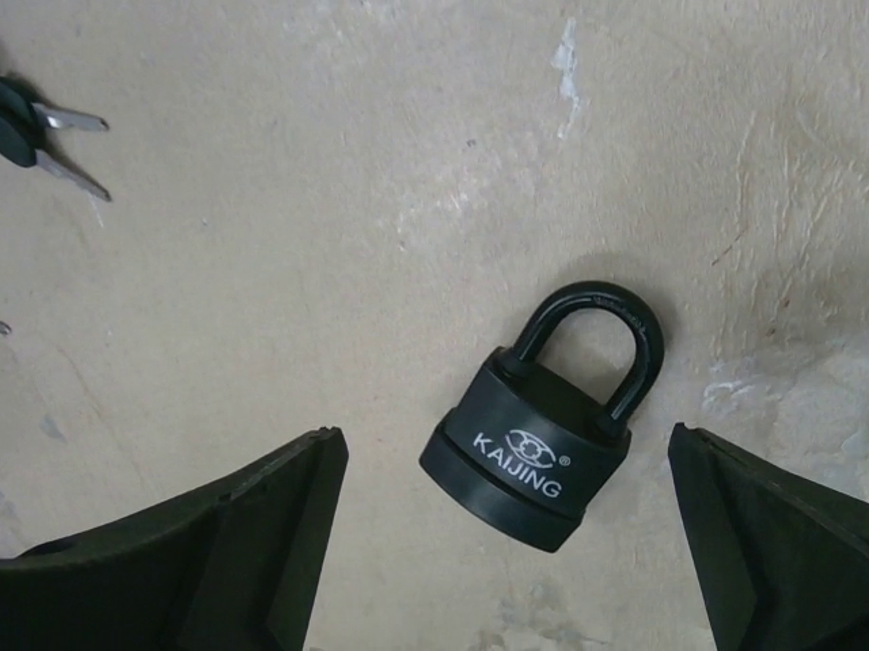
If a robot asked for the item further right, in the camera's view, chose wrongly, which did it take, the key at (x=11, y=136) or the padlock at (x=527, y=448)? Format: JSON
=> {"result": "the key"}
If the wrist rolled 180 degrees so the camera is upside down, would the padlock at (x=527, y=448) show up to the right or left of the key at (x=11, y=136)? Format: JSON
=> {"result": "left"}
